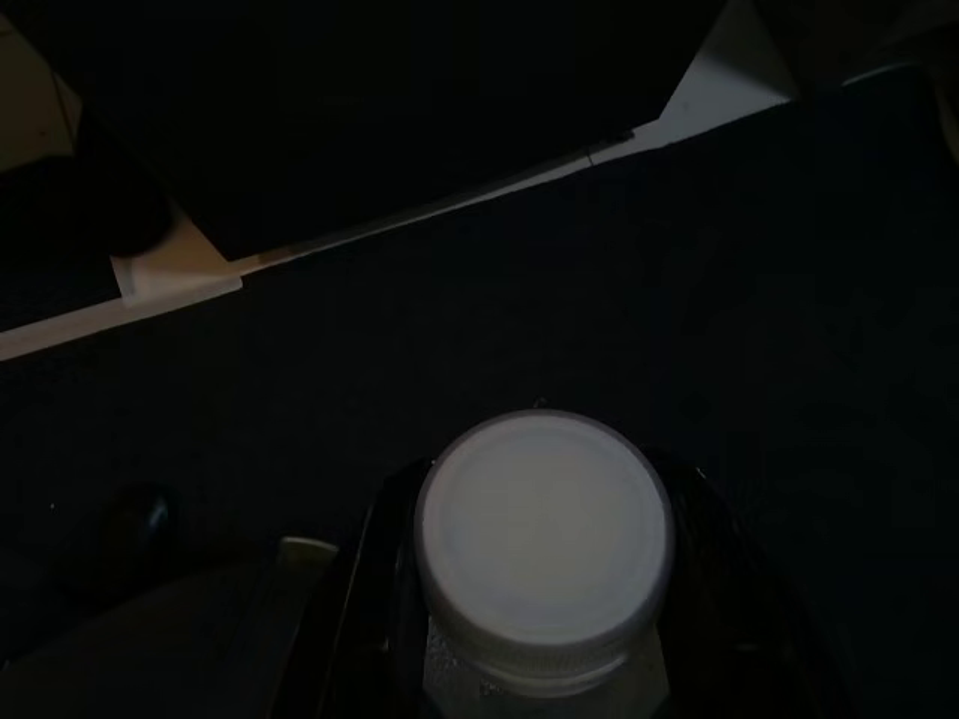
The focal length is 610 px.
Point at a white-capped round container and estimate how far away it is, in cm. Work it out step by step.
Location: (544, 523)
Edges: (417, 553), (672, 553)
Apparent size = 672 - 417 = 255 px
Physical size: about 3.2 cm
Depth = focal length * physical size / apparent size = 610 * 3.2 / 255 = 7.7 cm
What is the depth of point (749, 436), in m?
0.672
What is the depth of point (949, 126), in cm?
78.5
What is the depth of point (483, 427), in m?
0.087
